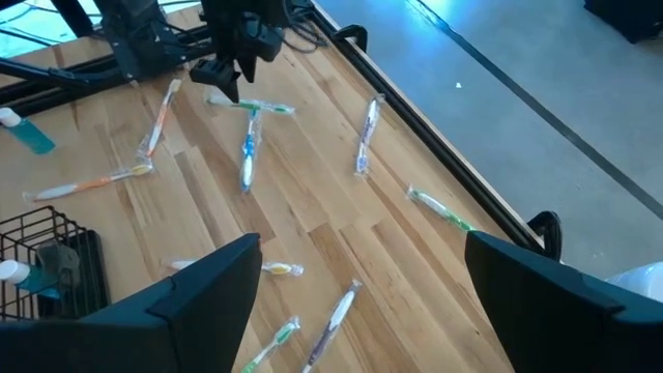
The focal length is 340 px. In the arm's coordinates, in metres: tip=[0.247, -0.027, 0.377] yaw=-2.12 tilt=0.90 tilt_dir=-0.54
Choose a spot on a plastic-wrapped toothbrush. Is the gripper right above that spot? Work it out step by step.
Plastic-wrapped toothbrush: pixel (344, 305)
Going straight down, the gripper lands at: (349, 350)
Gap right in the image ≈ -0.007 m
Gap up in the image ≈ 0.058 m
Image right, in the arm's axes = (cos(yaw), sin(yaw)) = (cos(-2.12), sin(-2.12)) = (-0.522, -0.853)
Image up, in the arm's axes = (-sin(yaw), cos(yaw)) = (0.853, -0.522)
Move = gap right · image right + gap up · image up = -0.007 · (-0.522, -0.853) + 0.058 · (0.853, -0.522) = (0.053, -0.024) m
New position = tip + move = (0.247, -0.027) + (0.053, -0.024) = (0.300, -0.051) m
Length of the move = √(0.053² + (-0.024)²) = 0.058 m
Lined up (within 0.02 m)? 0.058 ≥ 0.02, so no
